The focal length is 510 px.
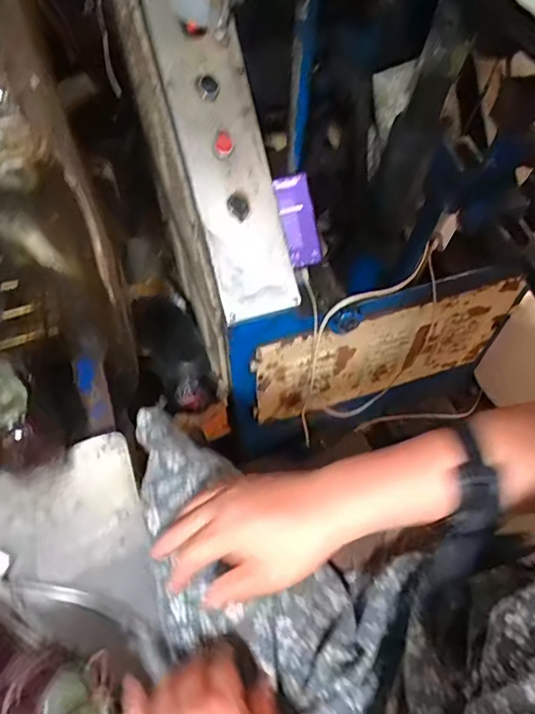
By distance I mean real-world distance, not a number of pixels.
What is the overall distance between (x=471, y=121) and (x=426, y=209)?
0.156 meters

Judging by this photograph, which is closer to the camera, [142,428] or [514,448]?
[514,448]

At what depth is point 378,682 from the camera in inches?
15.76

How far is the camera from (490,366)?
1403 mm

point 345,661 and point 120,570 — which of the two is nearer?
point 345,661

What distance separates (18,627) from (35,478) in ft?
0.474

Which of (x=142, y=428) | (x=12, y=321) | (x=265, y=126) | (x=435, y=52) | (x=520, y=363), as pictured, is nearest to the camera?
(x=142, y=428)

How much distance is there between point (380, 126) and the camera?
2.868ft

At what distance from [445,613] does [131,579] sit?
28.5 cm

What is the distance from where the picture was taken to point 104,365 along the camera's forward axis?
0.691 m

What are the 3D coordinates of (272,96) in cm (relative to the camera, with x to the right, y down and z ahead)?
(1.0, -55.2, 107.9)

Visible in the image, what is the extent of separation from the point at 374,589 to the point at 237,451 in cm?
95.9

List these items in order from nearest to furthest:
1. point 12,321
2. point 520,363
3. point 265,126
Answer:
point 12,321 < point 265,126 < point 520,363

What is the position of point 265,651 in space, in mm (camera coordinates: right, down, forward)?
(-1, 226, 391)

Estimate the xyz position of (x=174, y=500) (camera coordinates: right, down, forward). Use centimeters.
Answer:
(-8.5, 13.1, 46.5)

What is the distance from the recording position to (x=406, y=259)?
941 millimetres

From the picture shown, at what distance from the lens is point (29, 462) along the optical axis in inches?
20.87

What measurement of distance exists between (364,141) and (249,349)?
1.463 ft

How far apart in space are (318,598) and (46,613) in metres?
0.253

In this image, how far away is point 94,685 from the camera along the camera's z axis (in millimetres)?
367

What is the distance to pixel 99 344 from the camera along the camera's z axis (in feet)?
2.341

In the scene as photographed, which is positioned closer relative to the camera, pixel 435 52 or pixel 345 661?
pixel 345 661

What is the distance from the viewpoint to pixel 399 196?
82.2 centimetres
